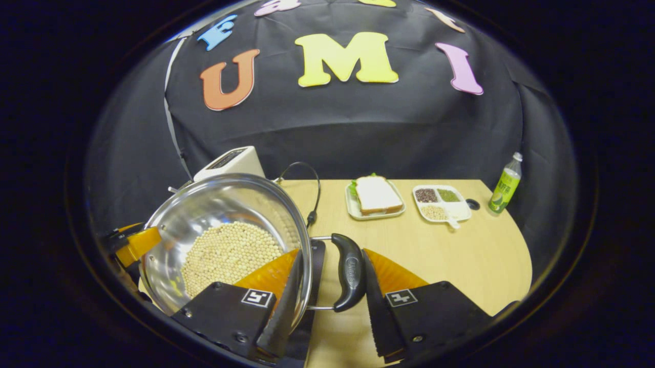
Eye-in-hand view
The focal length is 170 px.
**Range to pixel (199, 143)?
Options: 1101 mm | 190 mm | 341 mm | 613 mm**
613 mm

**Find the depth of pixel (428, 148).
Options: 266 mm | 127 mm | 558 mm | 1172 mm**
558 mm

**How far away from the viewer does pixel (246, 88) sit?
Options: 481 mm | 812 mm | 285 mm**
481 mm

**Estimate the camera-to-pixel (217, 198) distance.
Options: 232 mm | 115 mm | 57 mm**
232 mm

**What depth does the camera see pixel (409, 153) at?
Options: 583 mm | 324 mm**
583 mm

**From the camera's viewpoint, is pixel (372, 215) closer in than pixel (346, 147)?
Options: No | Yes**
Yes

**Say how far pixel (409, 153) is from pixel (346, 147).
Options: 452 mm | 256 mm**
256 mm

